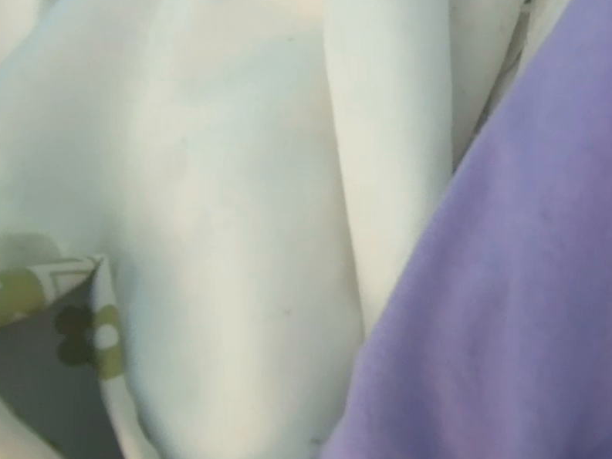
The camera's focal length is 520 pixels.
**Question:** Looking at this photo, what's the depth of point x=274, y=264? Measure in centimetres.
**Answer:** 11 centimetres

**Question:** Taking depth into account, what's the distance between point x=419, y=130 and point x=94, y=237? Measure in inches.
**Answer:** 3 inches

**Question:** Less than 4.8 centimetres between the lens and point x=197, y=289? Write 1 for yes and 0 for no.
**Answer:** 0

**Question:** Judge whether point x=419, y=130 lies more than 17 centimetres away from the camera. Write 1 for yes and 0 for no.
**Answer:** 0

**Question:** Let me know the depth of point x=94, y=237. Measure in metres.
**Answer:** 0.15 metres

